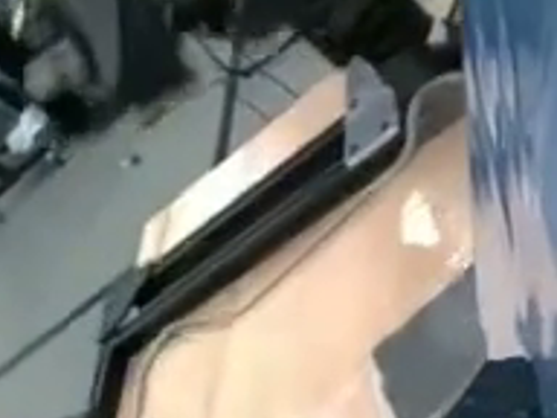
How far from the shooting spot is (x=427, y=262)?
22.79 inches

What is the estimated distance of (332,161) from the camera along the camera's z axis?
28.24 inches

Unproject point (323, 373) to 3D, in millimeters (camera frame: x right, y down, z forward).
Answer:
(30, 104, 599)

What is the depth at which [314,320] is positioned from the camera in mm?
640

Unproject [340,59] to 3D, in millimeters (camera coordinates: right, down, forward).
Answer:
(45, -103, 654)

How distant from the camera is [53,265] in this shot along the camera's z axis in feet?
12.16

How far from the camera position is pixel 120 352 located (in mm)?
821

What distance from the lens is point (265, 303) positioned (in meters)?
0.70

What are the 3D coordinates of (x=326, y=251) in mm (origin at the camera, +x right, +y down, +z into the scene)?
(37, 30, 680)

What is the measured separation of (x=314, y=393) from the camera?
592 mm

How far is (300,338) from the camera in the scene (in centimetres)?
64.4

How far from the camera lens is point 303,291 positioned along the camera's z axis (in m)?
0.67
